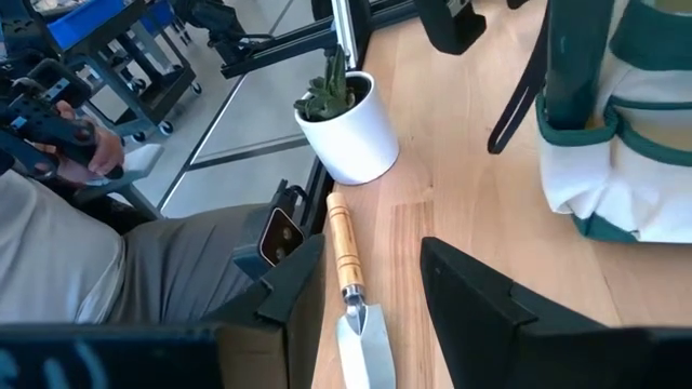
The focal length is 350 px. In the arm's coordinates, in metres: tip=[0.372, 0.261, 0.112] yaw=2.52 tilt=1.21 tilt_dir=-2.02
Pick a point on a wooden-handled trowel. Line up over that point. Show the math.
Wooden-handled trowel: at (351, 292)
Where the gripper would land: (456, 379)
Offset right in the picture: about -0.054 m
Offset up in the picture: about 0.057 m
Picture right, in the arm's axes = (cos(yaw), sin(yaw)) = (cos(2.52), sin(2.52)) = (-0.813, 0.582)
Picture up, in the arm's axes = (-sin(yaw), cos(yaw)) = (-0.582, -0.813)
Move = offset right * picture right + offset up * picture up = -0.054 * (-0.813, 0.582) + 0.057 * (-0.582, -0.813) = (0.011, -0.078) m
New position = tip + move = (0.372, 0.261) + (0.011, -0.078) = (0.383, 0.183) m
Length of the move = sqrt(0.011^2 + (-0.078)^2) = 0.079 m
Lined up to begin with (within 0.02 m)? 0.079 >= 0.02, so no
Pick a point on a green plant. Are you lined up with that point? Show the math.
Green plant: at (346, 129)
Where the gripper would land: (456, 379)
Offset right in the picture: about -0.037 m
Offset up in the picture: about 0.174 m
Picture right, in the arm's axes = (cos(yaw), sin(yaw)) = (cos(2.52), sin(2.52)) = (-0.813, 0.582)
Picture up, in the arm's axes = (-sin(yaw), cos(yaw)) = (-0.582, -0.813)
Move = offset right * picture right + offset up * picture up = -0.037 * (-0.813, 0.582) + 0.174 * (-0.582, -0.813) = (-0.071, -0.163) m
New position = tip + move = (0.372, 0.261) + (-0.071, -0.163) = (0.301, 0.098) m
Length of the move = sqrt((-0.071)^2 + (-0.163)^2) = 0.178 m
Lined up (within 0.02 m)? 0.178 >= 0.02, so no
